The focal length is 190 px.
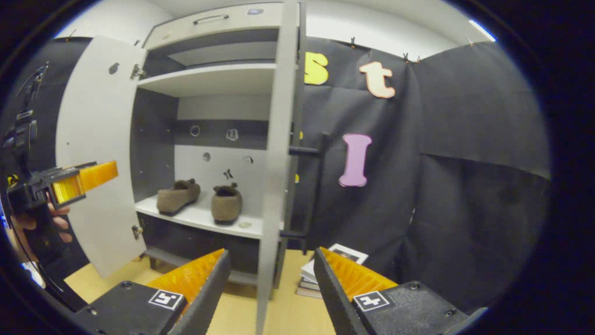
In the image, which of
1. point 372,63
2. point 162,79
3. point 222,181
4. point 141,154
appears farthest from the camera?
point 372,63

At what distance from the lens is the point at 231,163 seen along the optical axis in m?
0.68

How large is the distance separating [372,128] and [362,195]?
16.39 inches

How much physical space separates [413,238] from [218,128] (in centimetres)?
122.3

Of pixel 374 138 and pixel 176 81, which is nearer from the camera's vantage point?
pixel 176 81

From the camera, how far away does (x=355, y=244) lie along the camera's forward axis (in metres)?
1.02

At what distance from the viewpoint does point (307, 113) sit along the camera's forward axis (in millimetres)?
946

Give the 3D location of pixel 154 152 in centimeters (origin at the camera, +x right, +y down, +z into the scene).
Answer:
(-52.1, -7.5, 53.4)

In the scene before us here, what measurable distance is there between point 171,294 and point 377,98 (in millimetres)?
1121

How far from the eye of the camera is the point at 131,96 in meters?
0.35

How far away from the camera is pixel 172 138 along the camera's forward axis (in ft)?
2.11

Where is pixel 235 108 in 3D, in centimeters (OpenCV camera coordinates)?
(-22.9, -25.9, 65.3)

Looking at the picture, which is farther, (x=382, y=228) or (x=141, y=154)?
(x=382, y=228)

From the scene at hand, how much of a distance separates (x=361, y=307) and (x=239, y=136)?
2.256ft

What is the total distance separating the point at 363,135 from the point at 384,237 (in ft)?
2.33

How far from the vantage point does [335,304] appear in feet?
0.25

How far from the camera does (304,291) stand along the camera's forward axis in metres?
0.51

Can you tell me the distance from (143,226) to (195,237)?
0.23 meters

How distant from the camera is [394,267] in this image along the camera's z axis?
993mm

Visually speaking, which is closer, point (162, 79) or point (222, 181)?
point (162, 79)

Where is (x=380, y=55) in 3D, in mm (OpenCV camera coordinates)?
(547, -786, 871)

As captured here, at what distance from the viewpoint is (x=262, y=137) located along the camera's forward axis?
666 mm

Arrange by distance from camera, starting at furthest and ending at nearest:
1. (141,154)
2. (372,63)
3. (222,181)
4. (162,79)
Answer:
(372,63) → (222,181) → (141,154) → (162,79)
